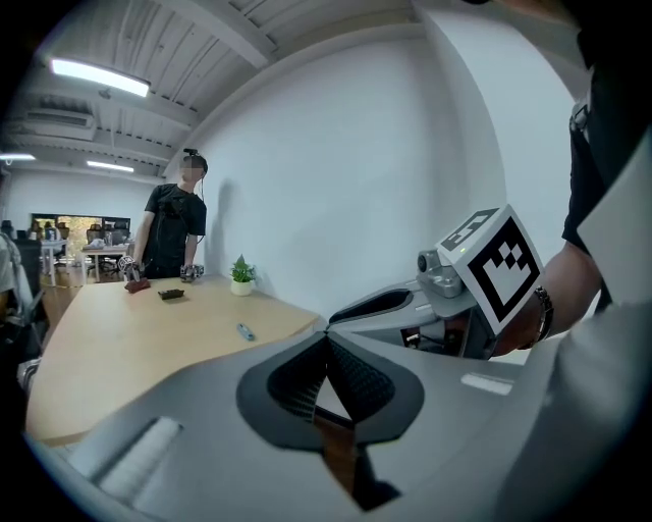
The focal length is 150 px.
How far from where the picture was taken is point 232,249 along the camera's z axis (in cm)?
102.0

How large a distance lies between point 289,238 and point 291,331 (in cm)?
45.9

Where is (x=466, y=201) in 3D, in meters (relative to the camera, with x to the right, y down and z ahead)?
(0.523, -0.219, 0.439)

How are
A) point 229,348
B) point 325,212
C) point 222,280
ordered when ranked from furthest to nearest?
point 222,280
point 325,212
point 229,348

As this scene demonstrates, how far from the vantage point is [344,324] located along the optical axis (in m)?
0.138

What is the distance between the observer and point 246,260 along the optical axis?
949 millimetres

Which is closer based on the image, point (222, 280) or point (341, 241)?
point (341, 241)

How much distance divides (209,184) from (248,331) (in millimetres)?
1554

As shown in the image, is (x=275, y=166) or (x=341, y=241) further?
(x=275, y=166)

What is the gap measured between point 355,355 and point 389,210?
0.599m

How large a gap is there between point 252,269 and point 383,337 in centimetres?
83.9

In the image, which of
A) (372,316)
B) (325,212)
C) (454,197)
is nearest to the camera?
(372,316)

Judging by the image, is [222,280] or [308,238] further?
[222,280]

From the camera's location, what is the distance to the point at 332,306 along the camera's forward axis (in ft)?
2.246

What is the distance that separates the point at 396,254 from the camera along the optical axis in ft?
1.846

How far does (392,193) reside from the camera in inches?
22.02

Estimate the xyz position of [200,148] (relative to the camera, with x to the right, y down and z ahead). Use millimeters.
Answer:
(-1726, -1526, 1471)

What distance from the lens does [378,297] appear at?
167 millimetres

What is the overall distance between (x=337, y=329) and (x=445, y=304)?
91mm

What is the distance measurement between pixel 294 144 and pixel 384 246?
0.766m

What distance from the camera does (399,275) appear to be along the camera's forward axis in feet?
1.831

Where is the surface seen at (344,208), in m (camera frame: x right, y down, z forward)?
(0.080, -0.223, 0.648)

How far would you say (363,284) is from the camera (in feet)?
2.039
